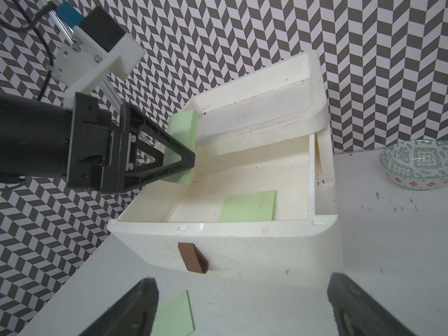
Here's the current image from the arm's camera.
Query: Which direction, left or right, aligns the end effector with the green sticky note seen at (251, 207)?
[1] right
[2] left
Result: 1
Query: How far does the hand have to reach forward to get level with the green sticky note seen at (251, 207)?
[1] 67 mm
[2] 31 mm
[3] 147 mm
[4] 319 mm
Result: 3
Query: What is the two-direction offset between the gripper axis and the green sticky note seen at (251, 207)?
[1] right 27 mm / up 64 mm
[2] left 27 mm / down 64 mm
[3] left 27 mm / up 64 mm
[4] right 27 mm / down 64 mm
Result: 4
